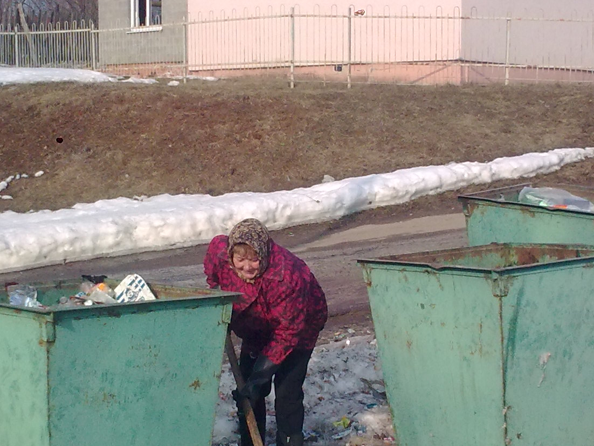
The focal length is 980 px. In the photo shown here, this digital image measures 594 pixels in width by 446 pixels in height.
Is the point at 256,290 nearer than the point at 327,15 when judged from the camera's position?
Yes

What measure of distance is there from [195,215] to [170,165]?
2.73m

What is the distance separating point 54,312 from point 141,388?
0.52 m

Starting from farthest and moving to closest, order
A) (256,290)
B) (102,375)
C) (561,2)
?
(561,2) → (256,290) → (102,375)

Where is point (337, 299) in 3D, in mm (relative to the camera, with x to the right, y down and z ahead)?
(356, 680, 8660)

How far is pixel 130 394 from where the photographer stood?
369cm

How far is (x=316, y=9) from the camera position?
67.6 feet

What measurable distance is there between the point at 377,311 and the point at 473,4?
1575cm

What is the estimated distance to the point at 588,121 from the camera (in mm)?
16644

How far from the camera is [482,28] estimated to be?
19326mm

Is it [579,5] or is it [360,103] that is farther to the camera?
[579,5]

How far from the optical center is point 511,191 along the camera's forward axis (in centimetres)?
695

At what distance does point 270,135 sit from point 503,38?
701 cm

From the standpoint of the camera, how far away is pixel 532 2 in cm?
2064

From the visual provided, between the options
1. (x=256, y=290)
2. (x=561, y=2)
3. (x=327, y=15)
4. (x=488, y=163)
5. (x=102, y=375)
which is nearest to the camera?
(x=102, y=375)

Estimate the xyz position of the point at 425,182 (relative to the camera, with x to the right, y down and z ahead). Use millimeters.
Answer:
(1735, -552, 13312)

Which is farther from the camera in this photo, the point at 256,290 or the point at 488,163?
the point at 488,163

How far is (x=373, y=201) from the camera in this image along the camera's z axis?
42.2ft

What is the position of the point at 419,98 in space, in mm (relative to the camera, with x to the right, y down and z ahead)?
(2114, -2139, 17086)

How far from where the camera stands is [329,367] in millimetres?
6473

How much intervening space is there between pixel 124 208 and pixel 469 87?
8.35 metres

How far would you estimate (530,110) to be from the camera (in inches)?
675

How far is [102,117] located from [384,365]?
39.1 ft
